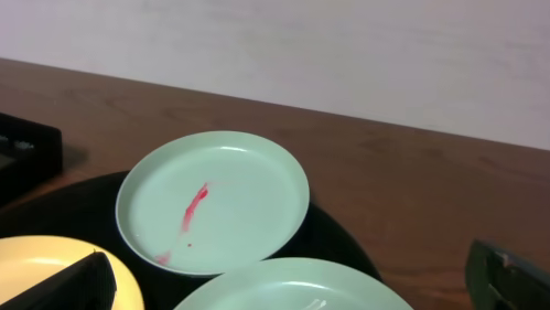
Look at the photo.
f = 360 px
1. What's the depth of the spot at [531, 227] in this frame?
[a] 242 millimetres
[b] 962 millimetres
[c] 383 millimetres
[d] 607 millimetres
c
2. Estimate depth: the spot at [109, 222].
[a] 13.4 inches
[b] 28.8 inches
a
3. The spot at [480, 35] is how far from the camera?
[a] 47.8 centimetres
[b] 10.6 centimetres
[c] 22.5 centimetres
a
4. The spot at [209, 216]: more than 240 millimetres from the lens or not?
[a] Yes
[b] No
a
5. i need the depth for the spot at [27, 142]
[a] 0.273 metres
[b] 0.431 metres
b
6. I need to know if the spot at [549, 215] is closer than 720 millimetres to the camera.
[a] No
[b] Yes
b
